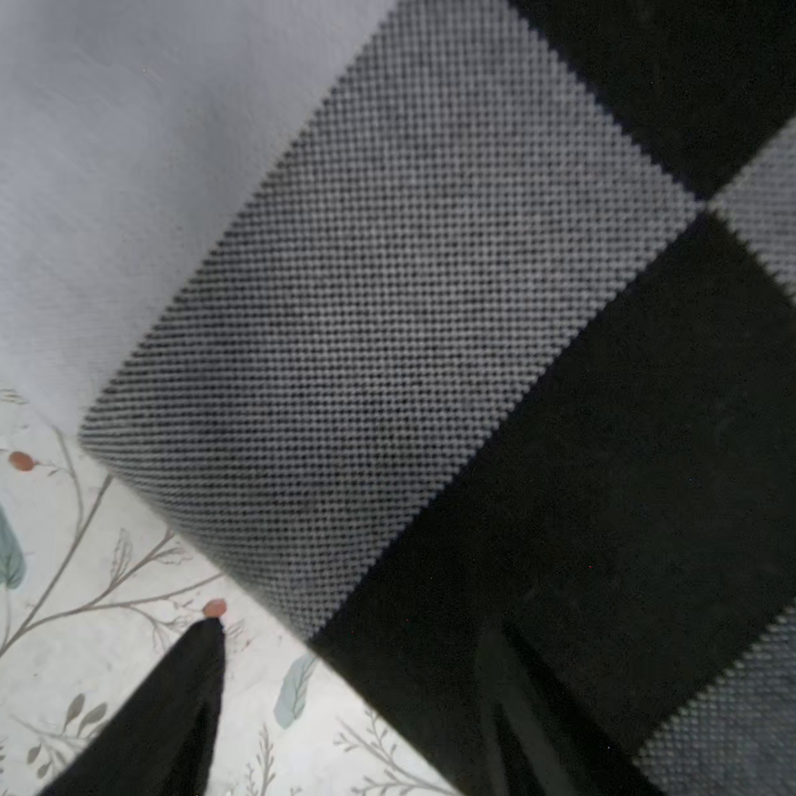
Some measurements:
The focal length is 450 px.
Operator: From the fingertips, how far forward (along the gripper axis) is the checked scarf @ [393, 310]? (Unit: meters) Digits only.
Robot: 0.040
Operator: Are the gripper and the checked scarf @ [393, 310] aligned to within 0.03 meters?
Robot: no
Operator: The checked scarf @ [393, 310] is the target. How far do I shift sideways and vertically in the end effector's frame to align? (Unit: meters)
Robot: 0.008 right; 0.057 up
